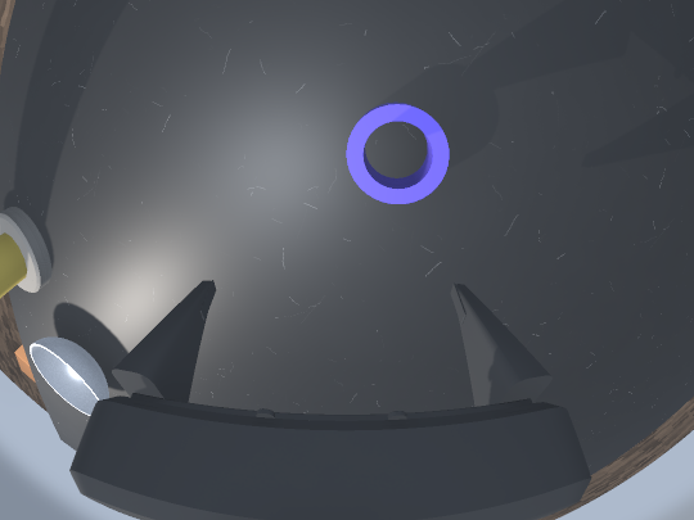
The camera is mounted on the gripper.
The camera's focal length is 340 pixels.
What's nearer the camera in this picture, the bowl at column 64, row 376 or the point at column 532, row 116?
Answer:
point at column 532, row 116
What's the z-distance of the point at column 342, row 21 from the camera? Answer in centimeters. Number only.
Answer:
13
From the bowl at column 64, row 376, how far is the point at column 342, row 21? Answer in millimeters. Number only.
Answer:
475
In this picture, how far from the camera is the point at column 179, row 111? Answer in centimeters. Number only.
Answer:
16
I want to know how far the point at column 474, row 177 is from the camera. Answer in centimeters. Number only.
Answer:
17
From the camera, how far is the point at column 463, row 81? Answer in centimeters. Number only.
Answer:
14
